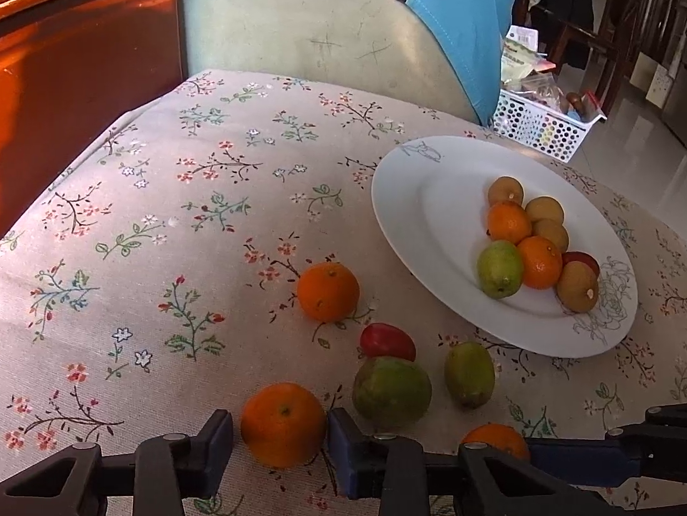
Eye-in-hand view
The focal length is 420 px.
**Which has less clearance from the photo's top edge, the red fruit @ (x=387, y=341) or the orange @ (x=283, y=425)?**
the red fruit

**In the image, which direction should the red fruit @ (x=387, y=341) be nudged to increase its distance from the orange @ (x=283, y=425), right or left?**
right

